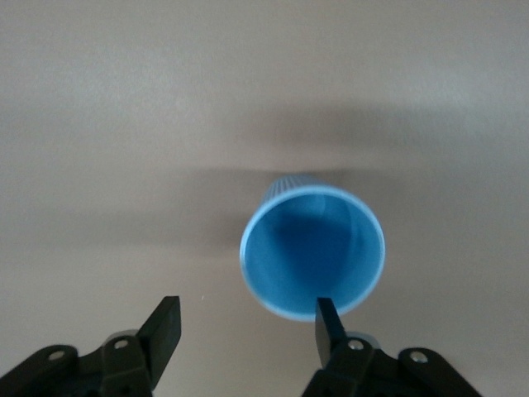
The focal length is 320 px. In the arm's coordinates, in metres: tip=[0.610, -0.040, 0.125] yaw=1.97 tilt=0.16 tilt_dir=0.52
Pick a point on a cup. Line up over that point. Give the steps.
Cup: at (312, 240)
Spot straight below the gripper: (252, 238)
Error right in the picture ≈ 0.052 m
Error up in the picture ≈ 0.000 m
Picture right, in the arm's axes = (cos(yaw), sin(yaw)) = (cos(1.97), sin(1.97)) = (-0.389, 0.921)
Picture up, in the arm's axes = (-sin(yaw), cos(yaw)) = (-0.921, -0.389)
Move = error right × picture right + error up × picture up = 0.052 × (-0.389, 0.921) + 0.000 × (-0.921, -0.389) = (-0.020, 0.048) m
Goal = tip + move = (0.610, -0.040) + (-0.020, 0.048) = (0.590, 0.008) m
Length of the move = √((-0.020)² + 0.048²) = 0.052 m
Lined up to begin with (within 0.02 m)? 0.052 ≥ 0.02, so no
